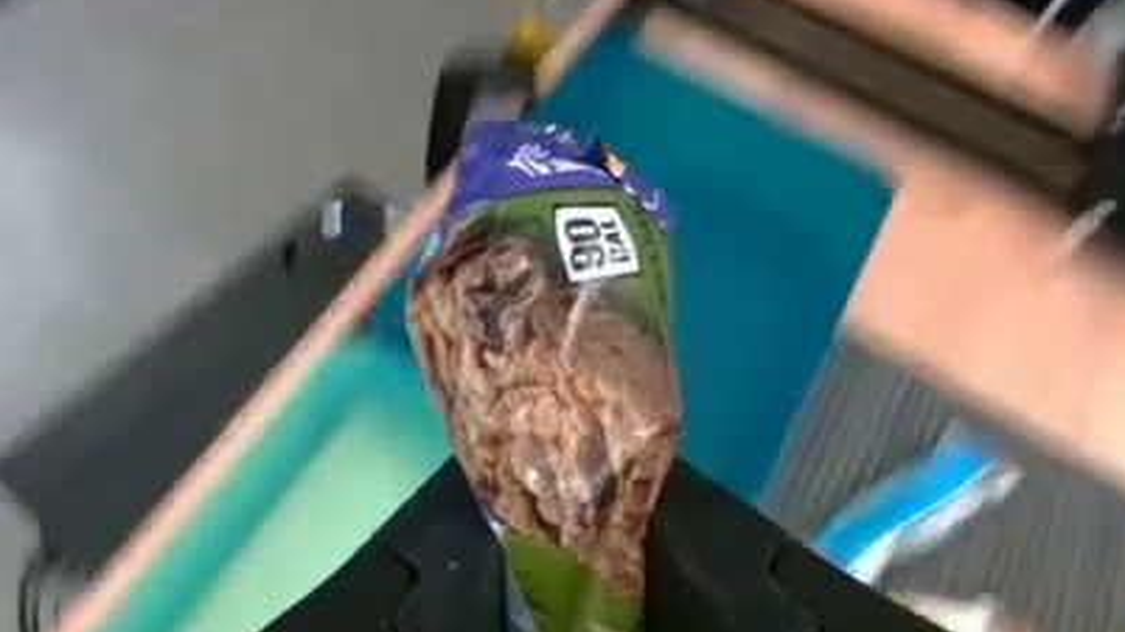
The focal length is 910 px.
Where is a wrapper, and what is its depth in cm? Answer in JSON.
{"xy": [562, 602], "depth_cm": 7.3}
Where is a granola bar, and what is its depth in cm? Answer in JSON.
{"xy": [542, 358], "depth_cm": 7.6}
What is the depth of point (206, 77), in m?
1.72
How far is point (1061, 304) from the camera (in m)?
0.54
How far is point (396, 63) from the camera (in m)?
1.80
